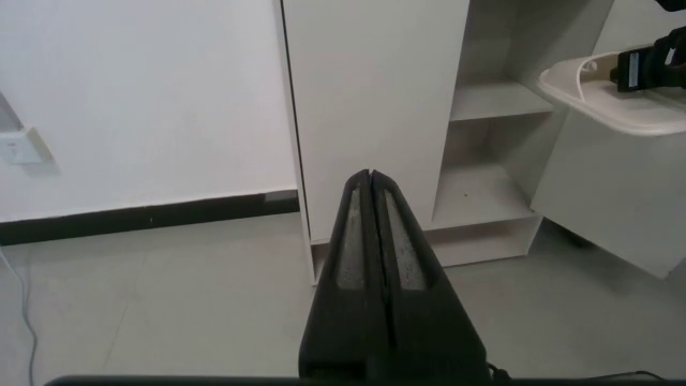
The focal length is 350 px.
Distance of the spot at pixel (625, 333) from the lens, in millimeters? Depth: 617 mm.
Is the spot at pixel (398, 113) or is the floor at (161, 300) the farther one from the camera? It would be the floor at (161, 300).
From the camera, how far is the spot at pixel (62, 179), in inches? Looks like 28.1 in.
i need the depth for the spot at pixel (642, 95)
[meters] Its depth is about 0.337 m.
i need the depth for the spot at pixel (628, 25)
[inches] Depth: 17.8 in.
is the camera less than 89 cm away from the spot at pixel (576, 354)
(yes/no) Yes
